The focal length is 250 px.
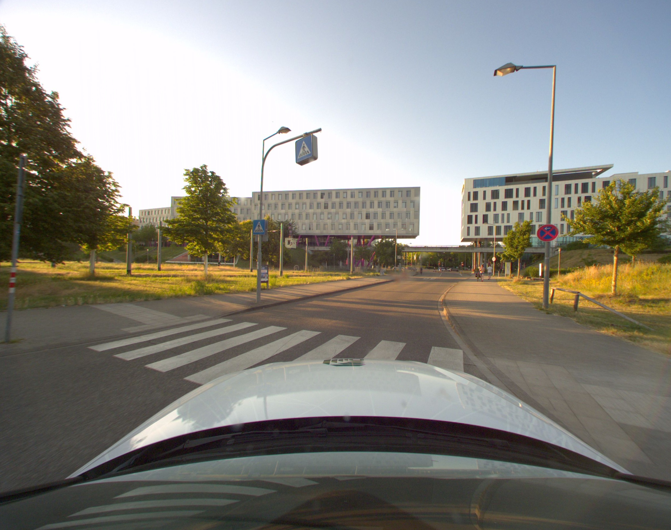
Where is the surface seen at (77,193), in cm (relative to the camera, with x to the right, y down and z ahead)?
(-1192, -312, 1137)

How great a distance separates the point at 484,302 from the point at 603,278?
42.0ft

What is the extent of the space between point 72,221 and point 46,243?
4.47 meters

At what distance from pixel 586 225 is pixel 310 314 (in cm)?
1326

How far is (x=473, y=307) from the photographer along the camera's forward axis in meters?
8.52

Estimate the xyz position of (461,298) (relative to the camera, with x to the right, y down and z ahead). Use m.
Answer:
(5.25, 1.51, 10.83)

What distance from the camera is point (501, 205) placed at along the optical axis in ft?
235

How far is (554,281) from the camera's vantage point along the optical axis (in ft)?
70.6

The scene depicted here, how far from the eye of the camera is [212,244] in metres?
19.3

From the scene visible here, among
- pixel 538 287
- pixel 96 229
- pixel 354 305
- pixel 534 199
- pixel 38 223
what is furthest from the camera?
pixel 534 199

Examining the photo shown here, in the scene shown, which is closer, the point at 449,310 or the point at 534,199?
the point at 449,310

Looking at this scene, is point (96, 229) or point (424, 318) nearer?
point (424, 318)

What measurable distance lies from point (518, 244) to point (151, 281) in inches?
1150

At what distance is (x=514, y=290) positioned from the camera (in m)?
14.7

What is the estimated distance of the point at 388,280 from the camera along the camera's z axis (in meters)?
27.2

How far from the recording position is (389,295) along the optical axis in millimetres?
13082

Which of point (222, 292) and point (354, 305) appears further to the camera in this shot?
point (222, 292)

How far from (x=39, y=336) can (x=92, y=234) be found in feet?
37.4

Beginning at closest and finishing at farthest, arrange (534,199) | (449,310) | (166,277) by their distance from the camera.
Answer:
(449,310) → (166,277) → (534,199)

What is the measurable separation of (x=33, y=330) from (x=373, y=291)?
1304 centimetres

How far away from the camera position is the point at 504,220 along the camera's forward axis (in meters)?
71.5

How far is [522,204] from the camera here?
2749 inches

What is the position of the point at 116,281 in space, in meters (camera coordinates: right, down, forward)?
(-14.58, 1.18, 16.35)
